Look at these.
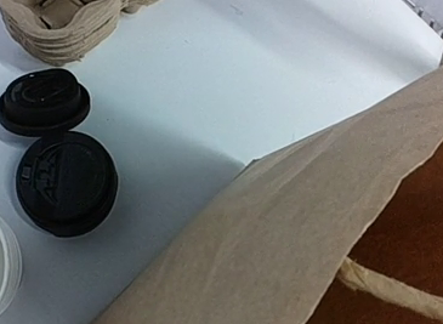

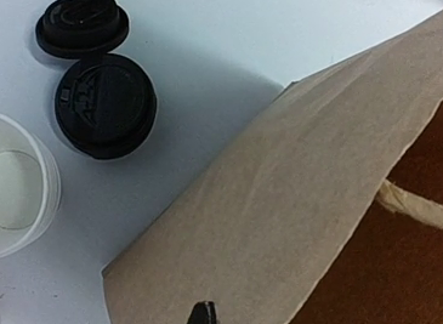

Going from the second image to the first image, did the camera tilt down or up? Up
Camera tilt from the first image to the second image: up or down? Down
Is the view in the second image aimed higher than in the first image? No
